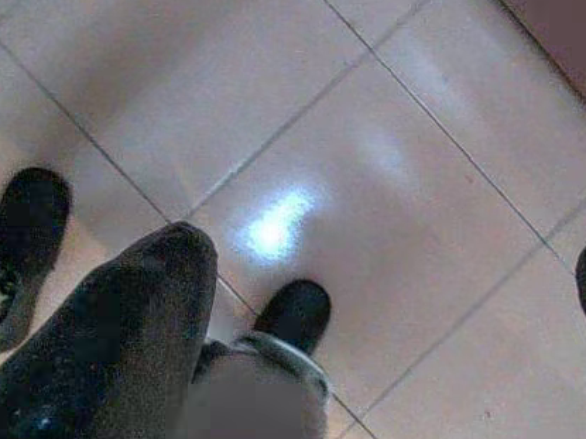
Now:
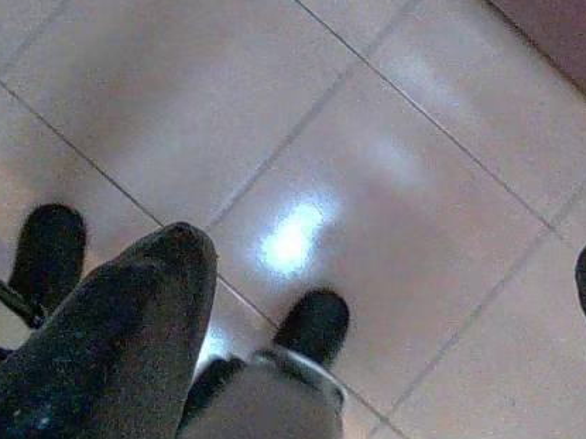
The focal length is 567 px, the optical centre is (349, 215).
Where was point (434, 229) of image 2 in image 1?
[427, 231]
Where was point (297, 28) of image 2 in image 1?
[307, 13]
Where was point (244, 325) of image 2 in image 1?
[225, 309]
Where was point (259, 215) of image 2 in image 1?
[250, 200]
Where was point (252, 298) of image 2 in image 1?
[233, 283]
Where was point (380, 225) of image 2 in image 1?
[373, 222]
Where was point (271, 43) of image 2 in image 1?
[280, 24]
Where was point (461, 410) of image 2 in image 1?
[436, 415]
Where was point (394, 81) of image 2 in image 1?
[401, 76]
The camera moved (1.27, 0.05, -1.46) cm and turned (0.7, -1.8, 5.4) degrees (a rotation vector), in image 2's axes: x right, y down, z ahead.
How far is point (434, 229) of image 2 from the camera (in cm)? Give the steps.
In image 1: (427, 231)
Lens distortion: small
With the camera's turn undone = (427, 231) rotated by (-0.7, 1.8, -5.4) degrees = (447, 230)
Parallax in x = 447 - 434 = 13 px
Pixels from centre = 447 - 349 = 98 px
Depth = (focal length × move right - pixels from centre × move ahead) / parallax = (567 × 1.27 - 98 × (-1.46)) / 13 = (720.09 - (-143.08)) / 13 = 863.17 / 13 = 66.4 cm
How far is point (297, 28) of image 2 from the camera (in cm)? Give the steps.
In image 1: (307, 13)
Lens distortion: small
With the camera's turn undone = (307, 13) rotated by (-0.7, 1.8, -5.4) degrees = (307, 25)
Parallax in x = 307 - 297 = 10 px
Pixels from centre = 307 - 349 = -42 px
Depth = (focal length × move right - pixels from centre × move ahead) / parallax = (567 × 1.27 - (-42) × (-1.46)) / 10 = (720.09 - 61.32) / 10 = 658.77 / 10 = 65.9 cm
